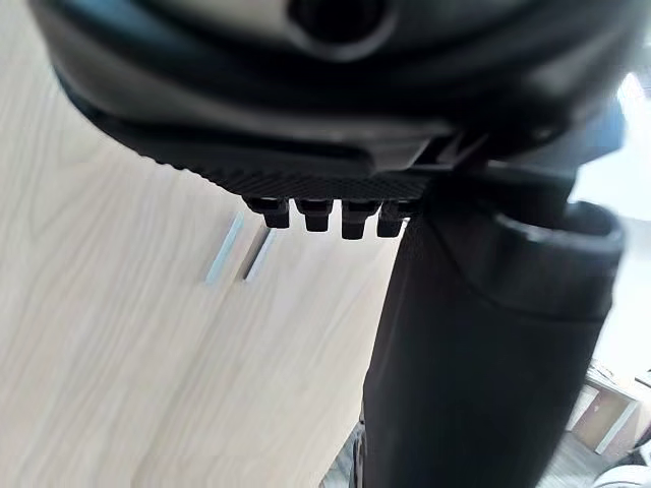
<question>The point at (375,112): more than 4 inches from the lens or not?</question>
<answer>nope</answer>
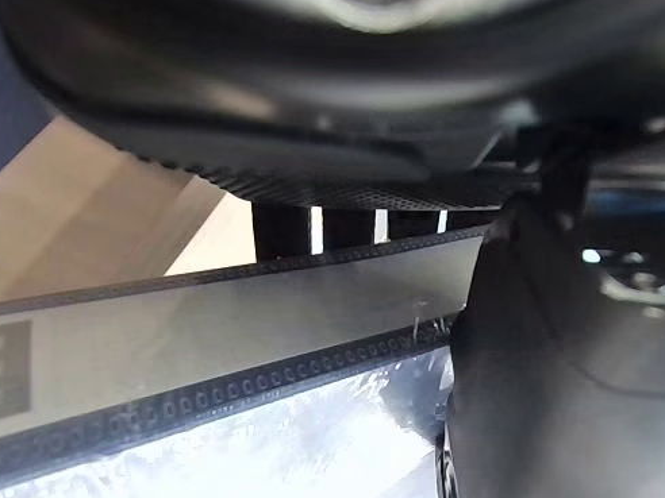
<question>The point at (269,43): more than 3 inches from the lens or not?</question>
<answer>nope</answer>
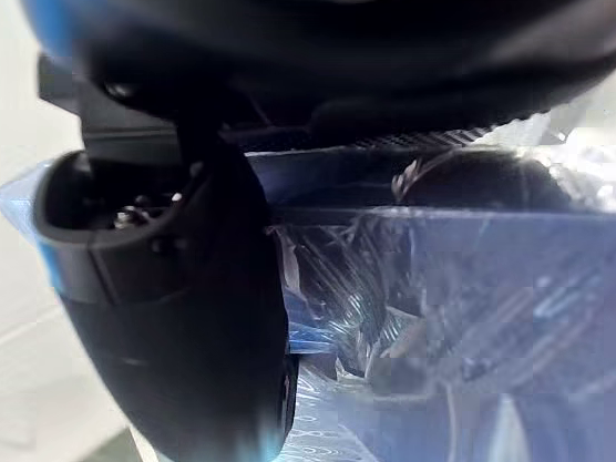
<question>The point at (202,314): more than 0.94 inches from the lens or not?</question>
<answer>yep</answer>
